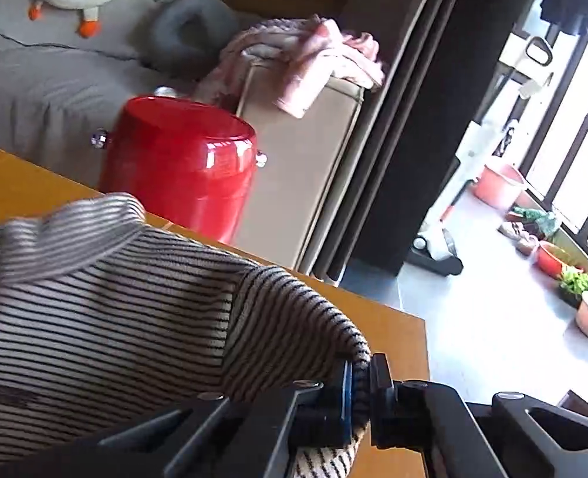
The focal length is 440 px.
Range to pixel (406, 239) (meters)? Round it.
1.54
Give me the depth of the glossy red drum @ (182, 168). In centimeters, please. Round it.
61
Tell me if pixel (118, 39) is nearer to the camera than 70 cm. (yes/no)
no
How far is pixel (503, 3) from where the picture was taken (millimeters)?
1106
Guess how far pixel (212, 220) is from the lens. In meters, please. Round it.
0.68
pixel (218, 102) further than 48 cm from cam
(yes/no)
yes
